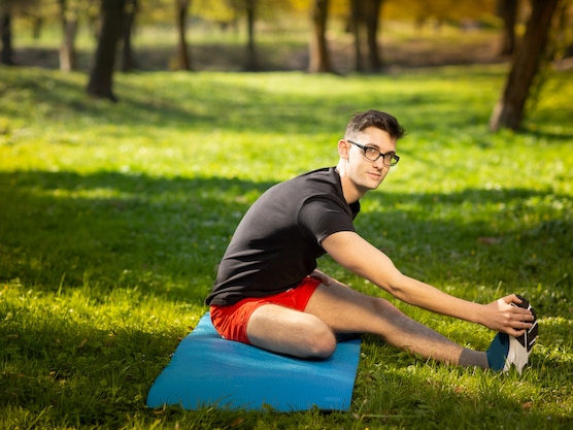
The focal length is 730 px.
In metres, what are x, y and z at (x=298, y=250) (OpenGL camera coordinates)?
(0.08, -0.24, -5.08)

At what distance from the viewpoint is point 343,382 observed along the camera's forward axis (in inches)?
184

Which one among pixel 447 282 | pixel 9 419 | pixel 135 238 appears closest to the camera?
pixel 9 419

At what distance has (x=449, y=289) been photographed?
6.89 metres

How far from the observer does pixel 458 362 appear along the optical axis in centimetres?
506

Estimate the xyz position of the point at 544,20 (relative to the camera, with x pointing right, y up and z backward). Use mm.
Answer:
(5460, 4120, -15331)

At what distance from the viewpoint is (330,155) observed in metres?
14.6

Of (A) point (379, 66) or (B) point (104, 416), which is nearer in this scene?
(B) point (104, 416)

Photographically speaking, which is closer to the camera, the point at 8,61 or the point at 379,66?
the point at 8,61

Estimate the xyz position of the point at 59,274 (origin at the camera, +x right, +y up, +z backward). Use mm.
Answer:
(-2180, -573, -7027)

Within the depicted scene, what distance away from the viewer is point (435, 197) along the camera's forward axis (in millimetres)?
10733

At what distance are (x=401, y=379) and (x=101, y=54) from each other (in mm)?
18897

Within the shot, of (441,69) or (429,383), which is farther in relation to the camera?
(441,69)

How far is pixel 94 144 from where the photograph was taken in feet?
50.8

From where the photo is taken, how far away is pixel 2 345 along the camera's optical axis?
17.0 ft

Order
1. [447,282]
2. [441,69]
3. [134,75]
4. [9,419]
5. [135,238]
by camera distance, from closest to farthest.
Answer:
[9,419] → [447,282] → [135,238] → [134,75] → [441,69]

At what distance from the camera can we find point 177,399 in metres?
4.46

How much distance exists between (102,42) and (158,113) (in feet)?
8.60

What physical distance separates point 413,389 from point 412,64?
4527 centimetres

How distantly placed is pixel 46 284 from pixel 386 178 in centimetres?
686

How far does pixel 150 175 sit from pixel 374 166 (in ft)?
25.5

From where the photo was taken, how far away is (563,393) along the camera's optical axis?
183 inches

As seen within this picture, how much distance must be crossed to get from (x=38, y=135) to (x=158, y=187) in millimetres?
6075
